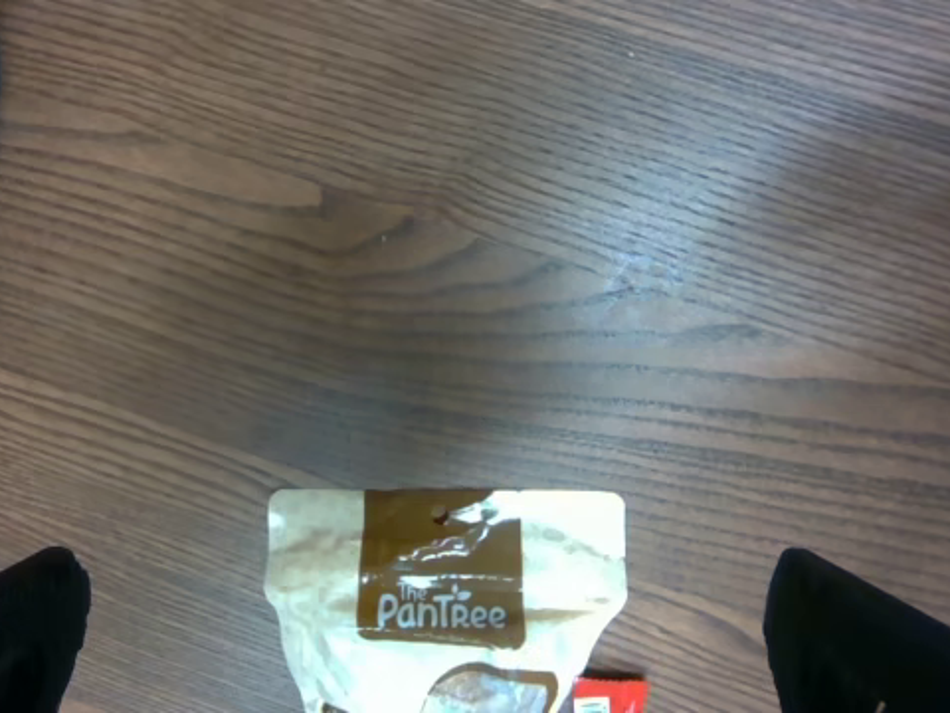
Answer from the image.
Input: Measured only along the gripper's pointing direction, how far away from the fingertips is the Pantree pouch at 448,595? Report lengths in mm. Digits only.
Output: 129
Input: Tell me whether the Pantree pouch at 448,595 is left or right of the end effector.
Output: right
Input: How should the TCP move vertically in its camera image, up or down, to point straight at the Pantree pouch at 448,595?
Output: down
